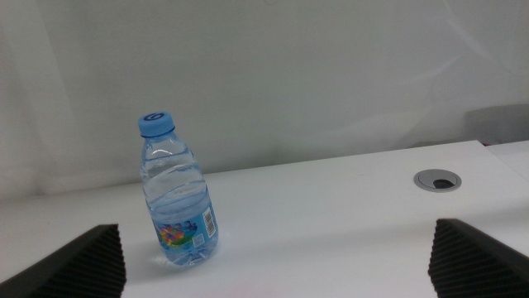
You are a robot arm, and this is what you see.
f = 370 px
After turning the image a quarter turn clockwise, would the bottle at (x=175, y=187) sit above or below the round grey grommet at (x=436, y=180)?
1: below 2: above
2
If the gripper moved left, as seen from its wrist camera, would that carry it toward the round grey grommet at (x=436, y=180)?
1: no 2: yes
1
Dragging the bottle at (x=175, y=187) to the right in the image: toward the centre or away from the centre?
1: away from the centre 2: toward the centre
2
